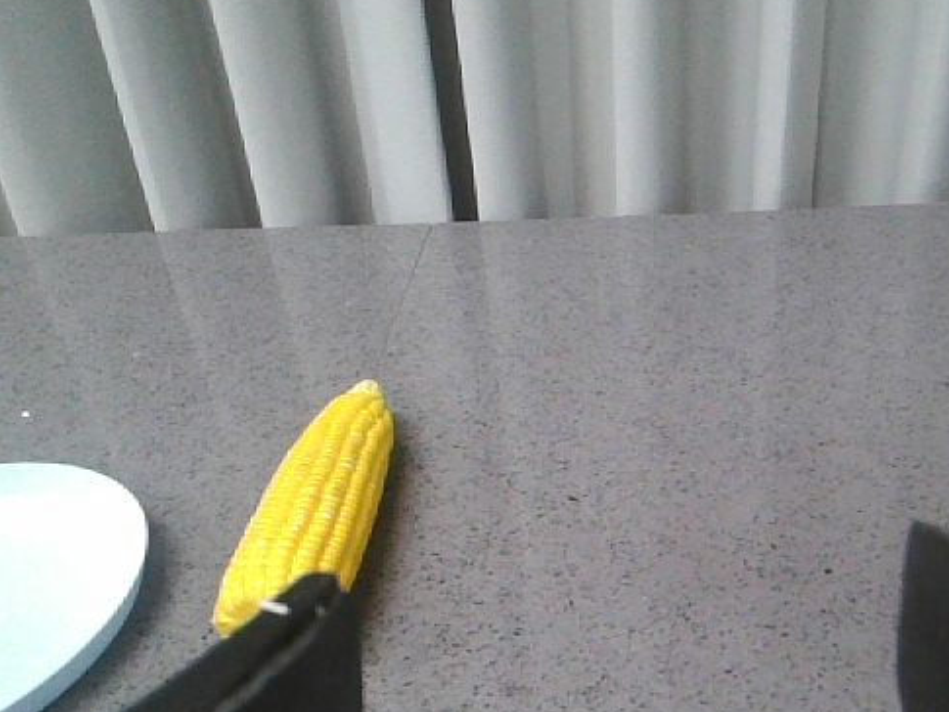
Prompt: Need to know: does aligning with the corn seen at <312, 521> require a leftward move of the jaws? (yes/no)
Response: yes

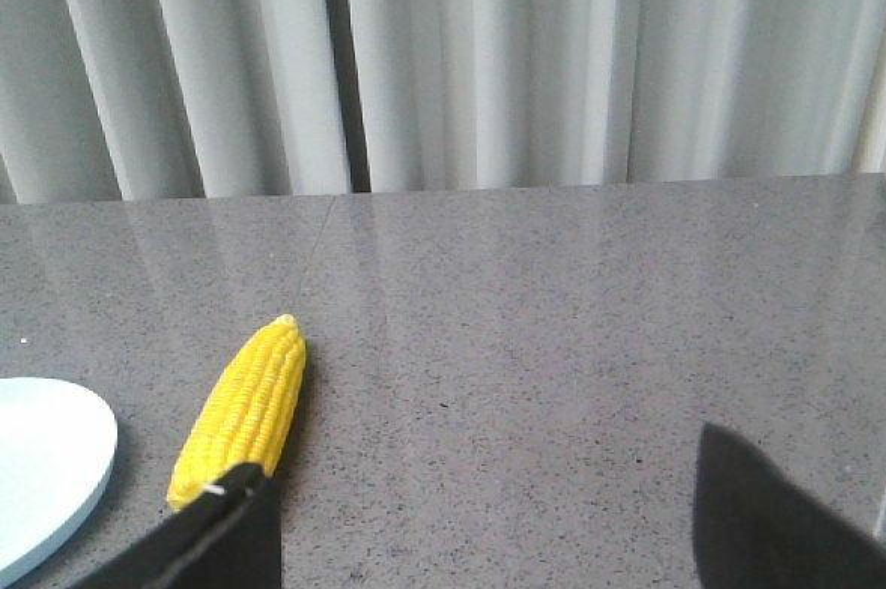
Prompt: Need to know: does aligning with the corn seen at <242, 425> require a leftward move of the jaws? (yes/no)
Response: yes

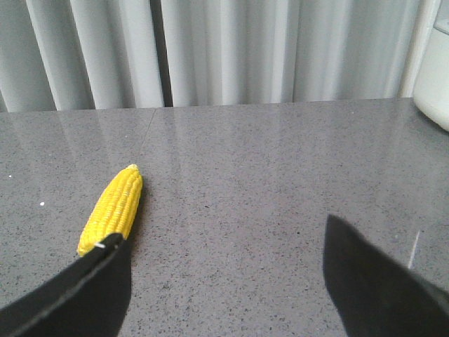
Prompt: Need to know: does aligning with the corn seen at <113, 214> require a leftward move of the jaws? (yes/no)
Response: yes

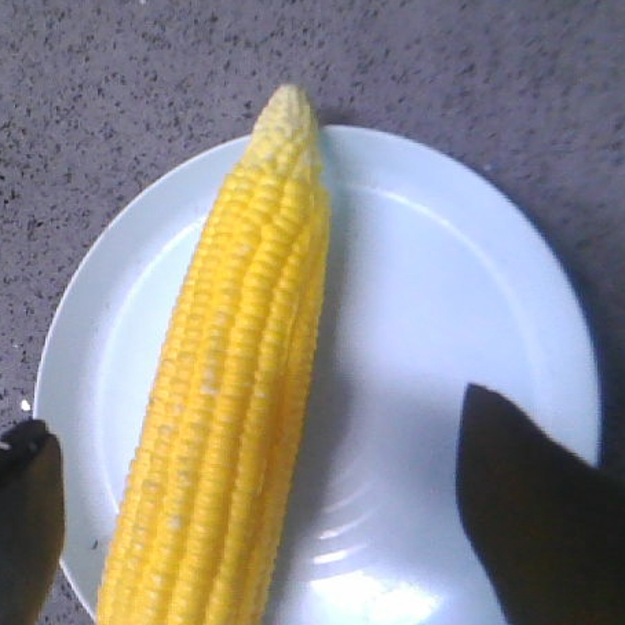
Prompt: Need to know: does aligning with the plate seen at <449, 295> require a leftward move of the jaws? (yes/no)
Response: no

